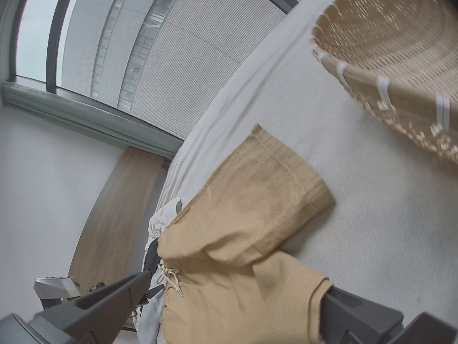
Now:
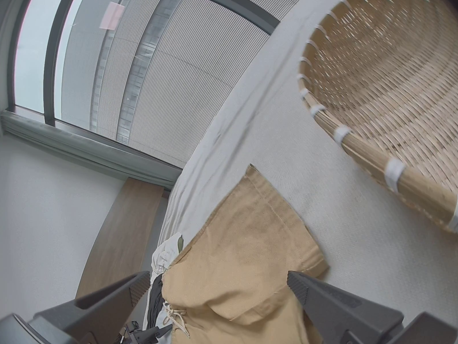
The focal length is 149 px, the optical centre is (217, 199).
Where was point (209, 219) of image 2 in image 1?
[211, 178]
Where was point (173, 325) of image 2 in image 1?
[166, 284]
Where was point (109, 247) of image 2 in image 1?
[106, 213]
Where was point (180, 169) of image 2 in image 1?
[182, 140]
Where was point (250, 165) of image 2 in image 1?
[257, 125]
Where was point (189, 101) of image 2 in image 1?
[197, 71]
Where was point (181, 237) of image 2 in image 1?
[180, 201]
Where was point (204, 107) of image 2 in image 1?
[211, 79]
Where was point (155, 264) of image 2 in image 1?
[152, 229]
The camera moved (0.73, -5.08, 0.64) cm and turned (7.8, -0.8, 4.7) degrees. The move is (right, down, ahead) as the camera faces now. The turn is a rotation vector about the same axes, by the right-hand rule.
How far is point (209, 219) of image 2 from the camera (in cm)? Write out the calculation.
In image 1: (211, 178)
Lens distortion: small
Without the rotation = (211, 178) rotated by (-7.8, 0.8, -4.7) degrees = (212, 199)
Shift in y = 199 − 219 = -20 px
Pixels from centre = 199 − 199 = 0 px
Depth = (focal length × move down − pixels from centre × move ahead) ÷ shift = (149 × (-5.08) − 0 × 0.64) ÷ (-20) = (-756.92 − 0) ÷ (-20) = -756.92 ÷ (-20) = 37.8 cm
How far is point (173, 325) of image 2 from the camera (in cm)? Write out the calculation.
In image 1: (166, 284)
Lens distortion: too large to triangulate
Depth by eye ≈ 33.3 cm
